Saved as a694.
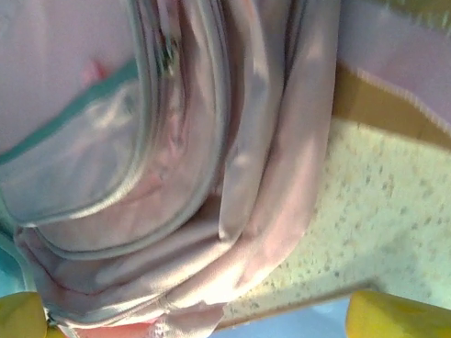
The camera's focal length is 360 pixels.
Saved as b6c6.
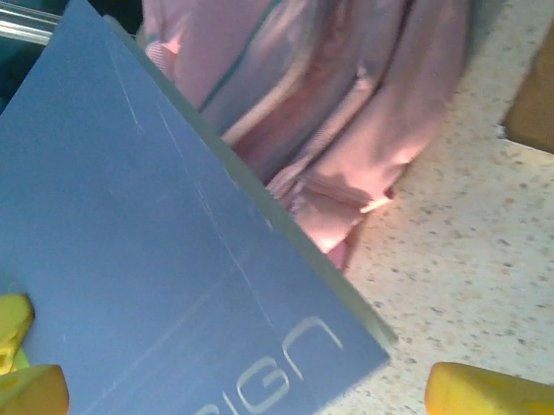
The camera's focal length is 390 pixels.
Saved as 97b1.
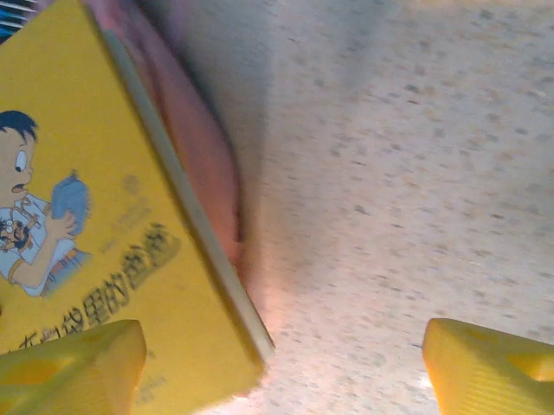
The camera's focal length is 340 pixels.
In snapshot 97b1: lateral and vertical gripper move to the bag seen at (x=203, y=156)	5 centimetres to the left, then 0 centimetres up
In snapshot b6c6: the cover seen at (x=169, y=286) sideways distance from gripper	3 centimetres to the left
